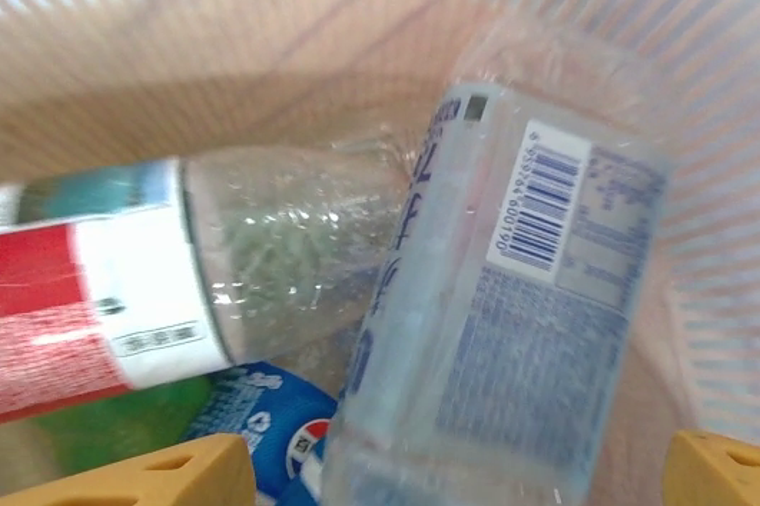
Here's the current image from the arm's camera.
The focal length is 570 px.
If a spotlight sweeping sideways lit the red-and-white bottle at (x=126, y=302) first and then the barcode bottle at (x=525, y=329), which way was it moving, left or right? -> Right.
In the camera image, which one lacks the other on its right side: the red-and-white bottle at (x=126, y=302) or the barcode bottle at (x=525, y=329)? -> The barcode bottle.
